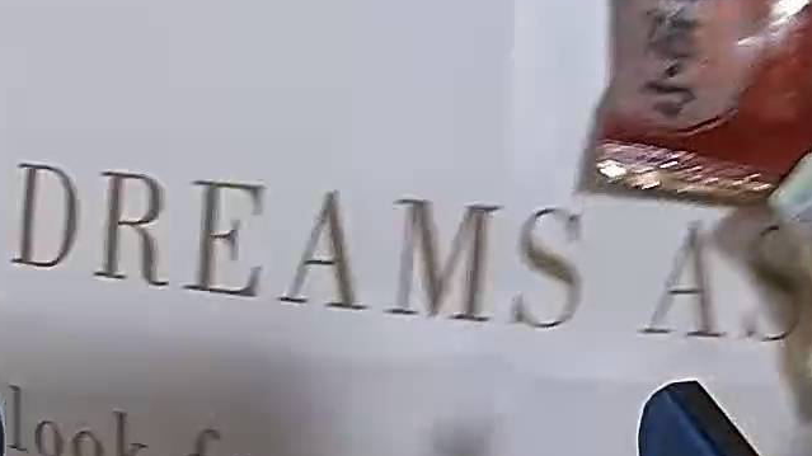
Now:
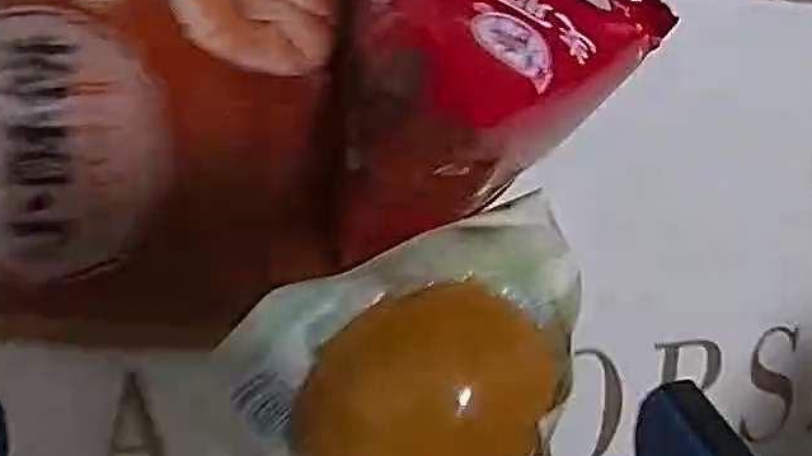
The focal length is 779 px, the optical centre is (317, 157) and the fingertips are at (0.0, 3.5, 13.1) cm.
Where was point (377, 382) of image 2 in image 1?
out of view
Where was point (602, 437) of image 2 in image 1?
out of view
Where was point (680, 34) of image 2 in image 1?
out of view
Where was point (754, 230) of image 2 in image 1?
out of view
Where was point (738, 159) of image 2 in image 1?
out of view
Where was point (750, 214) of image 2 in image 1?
out of view
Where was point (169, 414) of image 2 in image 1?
[714, 264]
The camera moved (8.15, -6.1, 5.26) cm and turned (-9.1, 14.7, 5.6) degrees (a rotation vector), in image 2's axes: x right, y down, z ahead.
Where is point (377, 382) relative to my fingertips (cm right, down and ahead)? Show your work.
Same point in image 1: out of view, so can't triangulate
Depth by eye ≈ 11.9 cm
Right of the camera = (x - centre x) × depth / focal length = (377 - 317) × 11.9 / 779 = 0.9 cm
Down from the camera = (y - centre y) × depth / focal length = (382 - 157) × 11.9 / 779 = 3.4 cm
Offset = (right, down, depth) - fingertips = (0.9, 3.4, 11.9) - (0.0, 3.5, 13.1) = (0.9, -0.1, -1.2) cm
Is that point where the fingertips would close? yes
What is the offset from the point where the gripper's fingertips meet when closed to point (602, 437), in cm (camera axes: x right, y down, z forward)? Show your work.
Same point in image 1: out of view, so can't triangulate
Depth by eye ≈ 15.2 cm
Right of the camera ≈ 6.1 cm
Down from the camera ≈ 6.0 cm
Offset = (right, down, depth) - fingertips = (6.1, 6.0, 15.2) - (0.0, 3.5, 13.1) = (6.1, 2.5, 2.1) cm
Is that point where the fingertips would close? no
